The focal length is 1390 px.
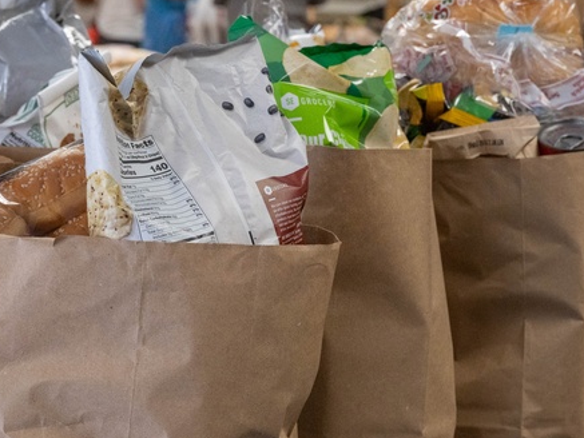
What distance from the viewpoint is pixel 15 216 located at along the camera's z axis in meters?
0.80

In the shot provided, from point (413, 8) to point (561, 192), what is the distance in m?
0.23

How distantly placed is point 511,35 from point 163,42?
6.67 m

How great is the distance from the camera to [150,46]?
7.82 metres

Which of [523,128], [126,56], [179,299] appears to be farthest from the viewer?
[126,56]

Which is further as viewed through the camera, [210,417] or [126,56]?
[126,56]

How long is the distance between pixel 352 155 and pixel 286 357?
153 millimetres

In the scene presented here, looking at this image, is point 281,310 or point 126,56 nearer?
point 281,310

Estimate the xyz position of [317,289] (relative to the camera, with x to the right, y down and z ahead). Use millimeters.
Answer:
(14, 39, 769)

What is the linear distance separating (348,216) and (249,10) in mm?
320

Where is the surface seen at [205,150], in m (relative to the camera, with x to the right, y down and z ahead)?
(-0.05, -0.04, 0.76)

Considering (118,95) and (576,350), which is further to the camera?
(576,350)

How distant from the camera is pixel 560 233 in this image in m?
0.99

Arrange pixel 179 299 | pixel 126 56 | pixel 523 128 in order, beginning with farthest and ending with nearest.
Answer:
pixel 126 56 > pixel 523 128 > pixel 179 299

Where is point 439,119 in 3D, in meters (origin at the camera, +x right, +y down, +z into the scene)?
(0.11, -0.07, 1.03)

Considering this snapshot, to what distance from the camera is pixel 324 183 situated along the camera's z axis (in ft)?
2.81

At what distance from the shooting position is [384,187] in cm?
86

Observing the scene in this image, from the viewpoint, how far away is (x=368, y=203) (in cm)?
86

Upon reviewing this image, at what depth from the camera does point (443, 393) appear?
3.02 ft

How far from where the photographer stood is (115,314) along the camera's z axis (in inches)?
28.0

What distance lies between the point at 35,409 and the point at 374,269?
251mm

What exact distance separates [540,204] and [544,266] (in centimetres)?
5

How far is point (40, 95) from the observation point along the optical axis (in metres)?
1.00
